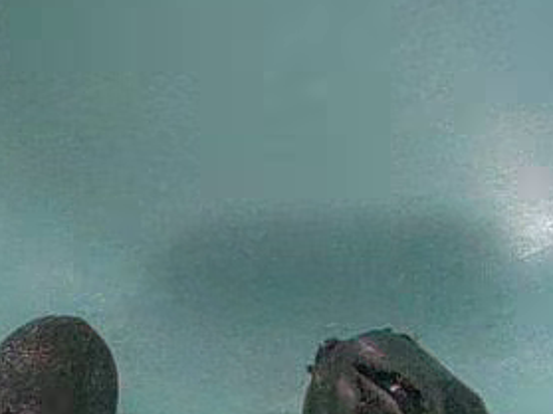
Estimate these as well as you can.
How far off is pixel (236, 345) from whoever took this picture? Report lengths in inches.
about 4.8 inches
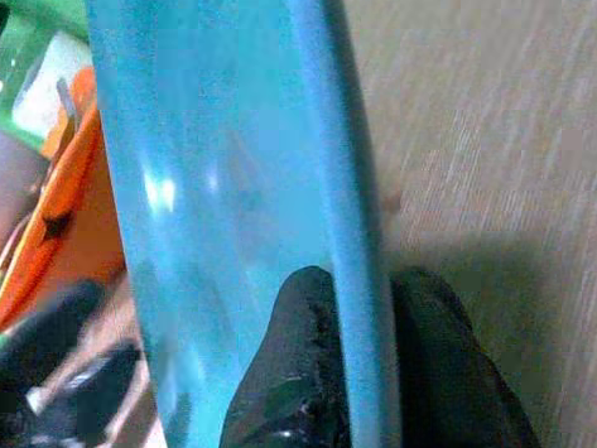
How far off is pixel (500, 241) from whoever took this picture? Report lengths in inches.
about 5.3 inches
